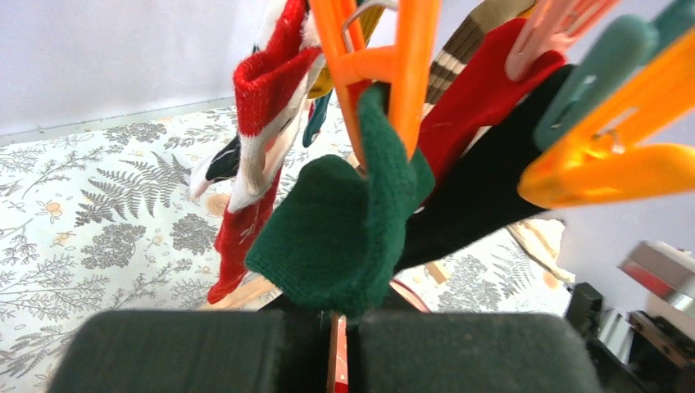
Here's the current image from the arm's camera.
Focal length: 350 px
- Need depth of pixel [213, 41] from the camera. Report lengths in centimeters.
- 54.0 centimeters.
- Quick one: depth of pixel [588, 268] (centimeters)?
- 72.7 centimeters.
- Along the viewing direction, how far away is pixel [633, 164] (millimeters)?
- 96 millimeters.
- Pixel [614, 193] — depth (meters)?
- 0.102 meters.
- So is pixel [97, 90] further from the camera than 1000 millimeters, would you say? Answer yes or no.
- No.
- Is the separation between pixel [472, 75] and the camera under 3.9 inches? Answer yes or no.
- No.
